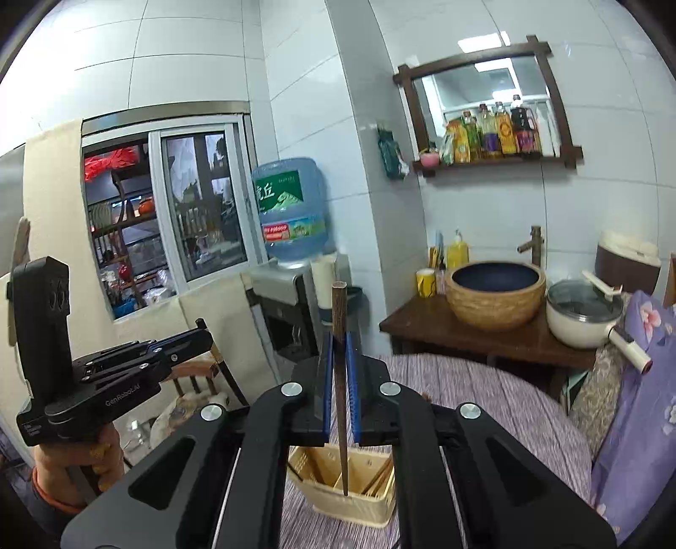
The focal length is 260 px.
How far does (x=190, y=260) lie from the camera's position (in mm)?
970

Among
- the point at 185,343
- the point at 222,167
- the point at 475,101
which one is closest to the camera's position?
the point at 185,343

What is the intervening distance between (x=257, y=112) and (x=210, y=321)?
0.997m

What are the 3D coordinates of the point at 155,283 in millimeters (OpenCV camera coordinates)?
(-831, 47, 965)

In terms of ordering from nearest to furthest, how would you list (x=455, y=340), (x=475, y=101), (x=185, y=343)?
1. (x=185, y=343)
2. (x=455, y=340)
3. (x=475, y=101)

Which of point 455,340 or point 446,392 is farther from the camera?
point 455,340

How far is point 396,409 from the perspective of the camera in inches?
2.78

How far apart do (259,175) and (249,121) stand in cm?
41.3

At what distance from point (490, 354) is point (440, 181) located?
30.68 inches

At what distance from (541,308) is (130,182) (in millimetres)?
1820

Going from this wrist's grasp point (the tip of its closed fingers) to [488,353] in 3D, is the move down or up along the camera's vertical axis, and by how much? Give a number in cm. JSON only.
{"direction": "down", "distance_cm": 20.7}

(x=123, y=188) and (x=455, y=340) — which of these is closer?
(x=455, y=340)

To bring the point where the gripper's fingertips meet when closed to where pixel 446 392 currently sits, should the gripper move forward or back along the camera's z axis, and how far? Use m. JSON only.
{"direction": "forward", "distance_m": 0.409}

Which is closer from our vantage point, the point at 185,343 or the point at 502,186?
the point at 185,343

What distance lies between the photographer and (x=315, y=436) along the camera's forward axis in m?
0.065

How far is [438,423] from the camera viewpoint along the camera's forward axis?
0.065 meters

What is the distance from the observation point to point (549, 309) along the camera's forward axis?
57.4 centimetres

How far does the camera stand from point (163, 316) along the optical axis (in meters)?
0.840

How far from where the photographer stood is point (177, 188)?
0.902m

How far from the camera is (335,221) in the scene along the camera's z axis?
1043 millimetres

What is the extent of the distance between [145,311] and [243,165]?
0.760m

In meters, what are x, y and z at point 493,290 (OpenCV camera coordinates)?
(0.608, 0.071, 0.894)

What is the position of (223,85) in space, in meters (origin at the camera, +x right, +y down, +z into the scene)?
(-0.541, -0.883, 0.897)

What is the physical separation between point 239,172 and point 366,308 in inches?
32.50

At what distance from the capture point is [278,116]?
108.0 centimetres

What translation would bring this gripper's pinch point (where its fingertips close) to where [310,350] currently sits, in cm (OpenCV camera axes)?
(-11.0, 26.6, 84.4)

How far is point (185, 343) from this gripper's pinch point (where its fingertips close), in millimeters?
120
